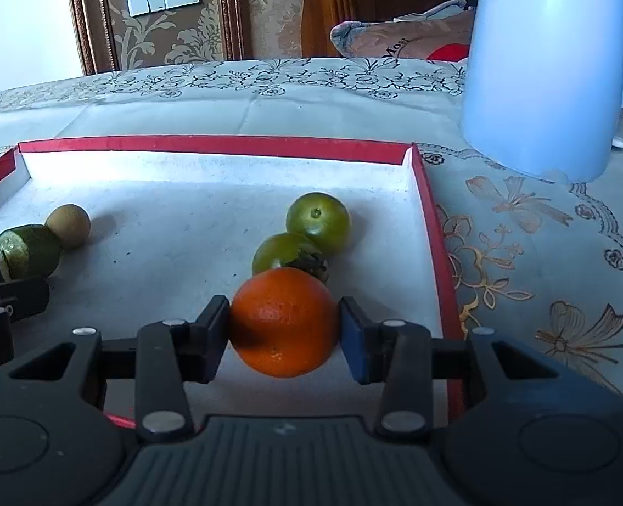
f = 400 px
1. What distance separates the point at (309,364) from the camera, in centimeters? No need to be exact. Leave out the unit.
13
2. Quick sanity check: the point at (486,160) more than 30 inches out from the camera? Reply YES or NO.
NO
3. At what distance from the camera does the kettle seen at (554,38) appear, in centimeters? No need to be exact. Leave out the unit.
23
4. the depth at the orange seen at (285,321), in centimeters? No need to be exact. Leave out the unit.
13
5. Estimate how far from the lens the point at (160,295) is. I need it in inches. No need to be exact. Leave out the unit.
8
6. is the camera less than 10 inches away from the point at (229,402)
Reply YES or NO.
YES
